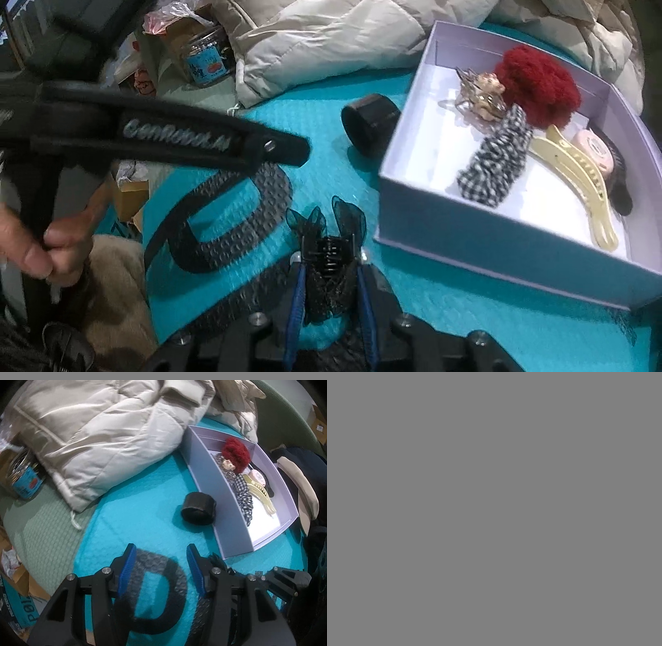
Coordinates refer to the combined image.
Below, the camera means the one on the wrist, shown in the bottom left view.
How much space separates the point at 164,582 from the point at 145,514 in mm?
89

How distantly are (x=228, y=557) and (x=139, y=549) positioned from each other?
0.122 metres

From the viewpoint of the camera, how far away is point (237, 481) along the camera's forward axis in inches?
7.37

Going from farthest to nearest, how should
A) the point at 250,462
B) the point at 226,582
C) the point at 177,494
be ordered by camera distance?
the point at 250,462, the point at 177,494, the point at 226,582

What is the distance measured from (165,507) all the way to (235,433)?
1.124 ft

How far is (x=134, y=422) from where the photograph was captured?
136 millimetres

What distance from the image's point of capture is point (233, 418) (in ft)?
0.829

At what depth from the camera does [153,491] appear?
0.182 meters

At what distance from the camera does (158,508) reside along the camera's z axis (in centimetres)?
17.1

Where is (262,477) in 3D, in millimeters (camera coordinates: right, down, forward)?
(242, -81, 222)

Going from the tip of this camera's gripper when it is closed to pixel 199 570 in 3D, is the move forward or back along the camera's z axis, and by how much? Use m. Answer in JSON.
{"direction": "back", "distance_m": 0.051}

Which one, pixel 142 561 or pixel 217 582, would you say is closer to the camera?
pixel 217 582

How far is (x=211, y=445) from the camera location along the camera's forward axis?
23.7 cm

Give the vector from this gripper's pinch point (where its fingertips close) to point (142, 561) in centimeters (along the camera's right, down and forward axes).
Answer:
(-2.2, 2.3, 0.7)

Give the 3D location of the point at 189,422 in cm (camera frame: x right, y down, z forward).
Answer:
(4.9, -15.8, 17.9)

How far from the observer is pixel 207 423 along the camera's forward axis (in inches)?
10.09

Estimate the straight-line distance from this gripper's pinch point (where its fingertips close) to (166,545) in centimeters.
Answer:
2.2

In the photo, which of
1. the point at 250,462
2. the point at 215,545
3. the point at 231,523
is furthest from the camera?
the point at 250,462

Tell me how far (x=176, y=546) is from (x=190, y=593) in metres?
0.064

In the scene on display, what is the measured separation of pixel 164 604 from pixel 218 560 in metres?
0.087

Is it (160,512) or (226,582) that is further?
(160,512)

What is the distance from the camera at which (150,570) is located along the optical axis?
0.135 m

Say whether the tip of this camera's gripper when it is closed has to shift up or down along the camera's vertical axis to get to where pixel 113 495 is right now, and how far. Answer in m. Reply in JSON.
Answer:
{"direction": "up", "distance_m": 0.059}

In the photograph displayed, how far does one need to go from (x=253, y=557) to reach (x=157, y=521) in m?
0.174

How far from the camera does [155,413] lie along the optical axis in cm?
14.5

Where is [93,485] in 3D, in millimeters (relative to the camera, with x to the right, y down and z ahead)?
(-87, -33, 141)

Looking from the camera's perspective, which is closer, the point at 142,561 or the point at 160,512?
the point at 142,561
